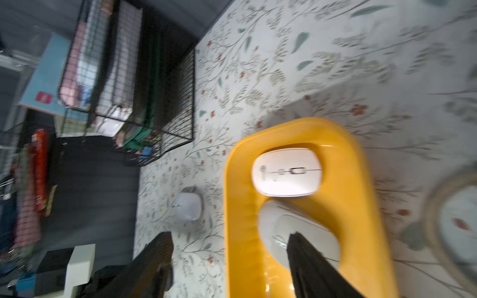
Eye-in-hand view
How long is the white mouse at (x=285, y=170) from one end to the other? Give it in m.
~0.090 m

